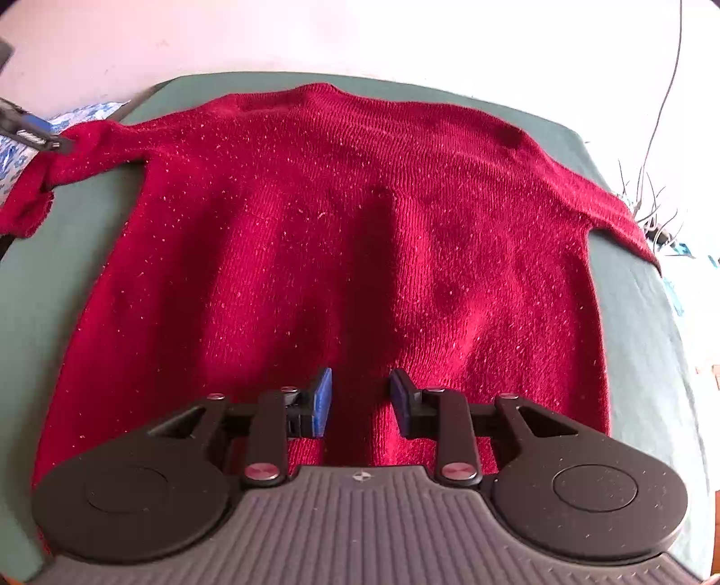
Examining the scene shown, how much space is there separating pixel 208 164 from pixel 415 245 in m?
0.189

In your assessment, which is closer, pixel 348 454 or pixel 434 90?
pixel 348 454

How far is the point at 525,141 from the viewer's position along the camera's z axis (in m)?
0.347

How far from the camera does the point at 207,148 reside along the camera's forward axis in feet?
0.871

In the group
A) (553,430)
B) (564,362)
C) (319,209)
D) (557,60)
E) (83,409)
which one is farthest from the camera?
(557,60)

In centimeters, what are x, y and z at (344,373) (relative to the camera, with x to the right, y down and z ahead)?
(-0.8, 3.8, 16.7)

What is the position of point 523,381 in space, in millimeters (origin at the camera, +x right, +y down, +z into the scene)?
(96, 49, 178)

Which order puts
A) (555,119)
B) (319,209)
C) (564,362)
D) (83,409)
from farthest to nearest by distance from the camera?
(555,119) > (319,209) > (564,362) > (83,409)

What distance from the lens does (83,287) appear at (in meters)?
0.175

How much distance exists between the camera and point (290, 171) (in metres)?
0.258

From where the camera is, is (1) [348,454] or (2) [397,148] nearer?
(1) [348,454]

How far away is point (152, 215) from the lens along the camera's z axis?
213mm

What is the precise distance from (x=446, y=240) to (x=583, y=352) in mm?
129

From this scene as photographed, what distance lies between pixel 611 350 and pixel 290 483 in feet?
0.835

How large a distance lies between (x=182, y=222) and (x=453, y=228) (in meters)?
0.199

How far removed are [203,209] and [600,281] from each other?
33.2 centimetres

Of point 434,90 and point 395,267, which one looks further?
point 434,90

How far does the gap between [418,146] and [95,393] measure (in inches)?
12.95

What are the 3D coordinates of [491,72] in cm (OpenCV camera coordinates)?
(22.0, -38.1, 44.4)

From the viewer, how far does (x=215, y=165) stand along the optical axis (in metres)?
0.251

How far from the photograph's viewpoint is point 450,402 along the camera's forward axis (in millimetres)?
86

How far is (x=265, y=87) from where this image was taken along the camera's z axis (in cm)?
39.1

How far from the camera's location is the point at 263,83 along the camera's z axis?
0.399 metres
